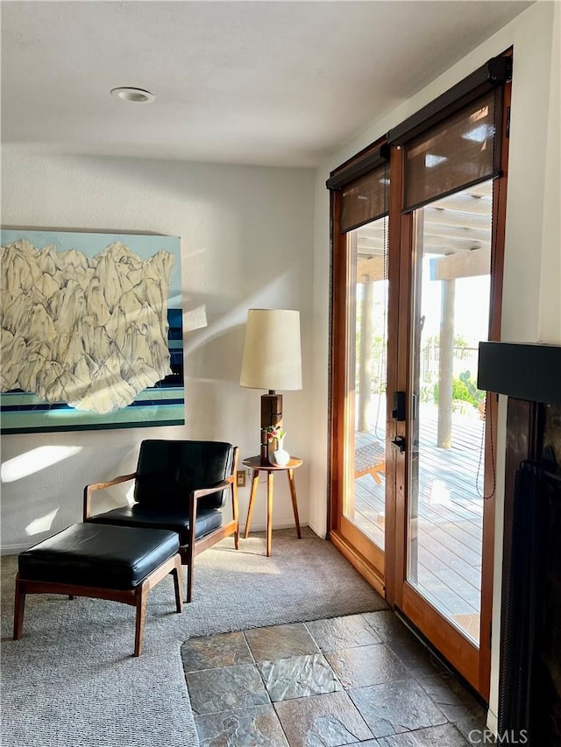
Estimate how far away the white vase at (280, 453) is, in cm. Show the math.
Endpoints: (279, 438), (279, 468)
Actual size ≈ 19.0 cm
Size in the image = 468 − 438 = 30 px
Focal length ≈ 590 px
Distance = focal length × actual size / size in the image = 590 × 19.0 / 30 = 373.7 cm
